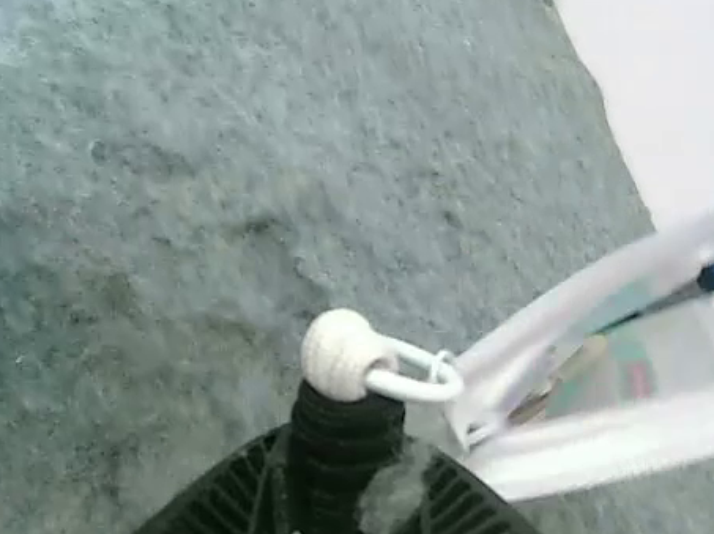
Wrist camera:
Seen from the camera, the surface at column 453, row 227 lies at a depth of 38 centimetres.
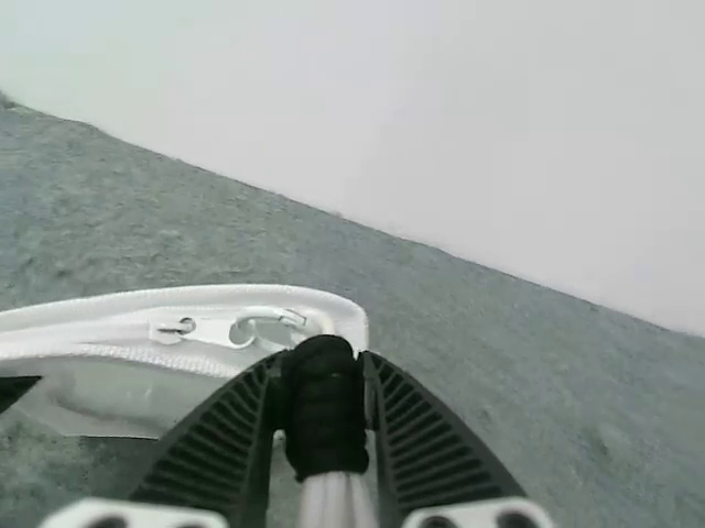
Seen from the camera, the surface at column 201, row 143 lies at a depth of 56 centimetres.
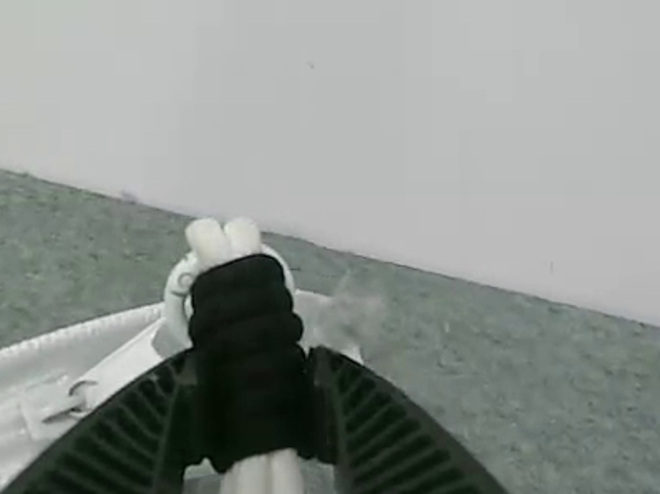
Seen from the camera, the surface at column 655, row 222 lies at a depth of 56 centimetres.
